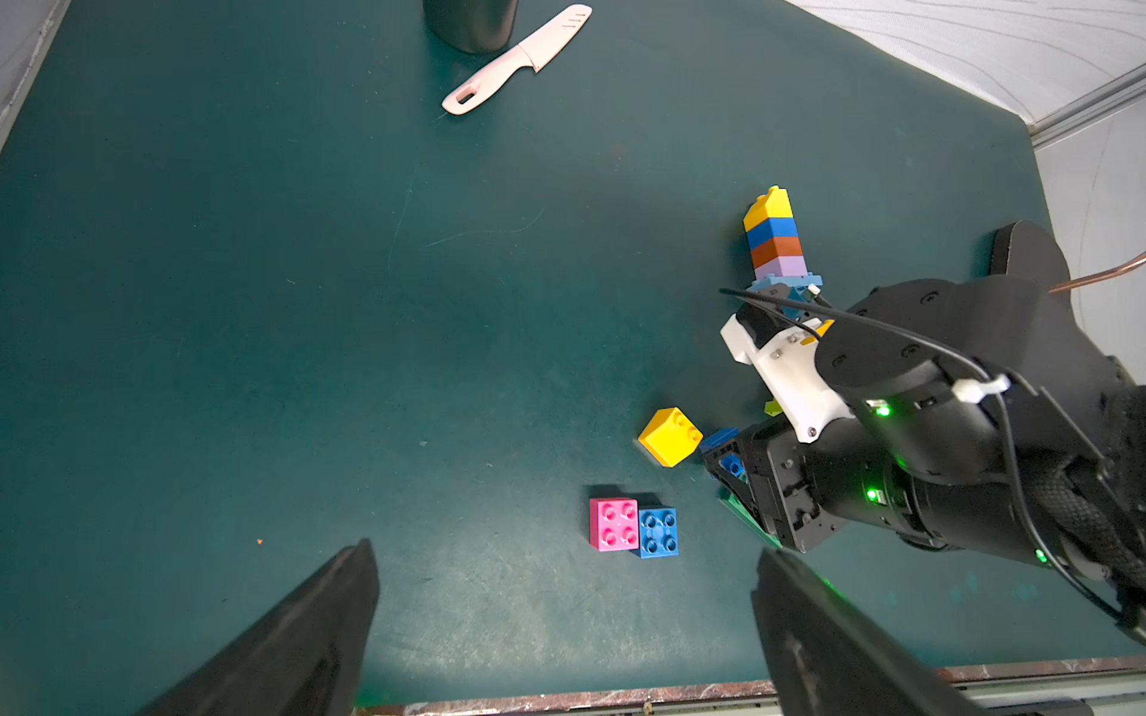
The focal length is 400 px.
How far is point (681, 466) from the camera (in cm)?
33.4
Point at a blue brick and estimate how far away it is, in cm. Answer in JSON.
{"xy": [658, 518], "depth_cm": 31.0}
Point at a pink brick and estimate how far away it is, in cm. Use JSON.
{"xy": [615, 530], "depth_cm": 29.4}
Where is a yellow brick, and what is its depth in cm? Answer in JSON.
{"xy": [670, 438], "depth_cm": 31.3}
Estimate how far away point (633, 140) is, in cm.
38.7
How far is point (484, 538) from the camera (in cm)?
28.0
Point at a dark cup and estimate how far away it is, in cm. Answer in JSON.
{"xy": [471, 25], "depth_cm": 33.1}
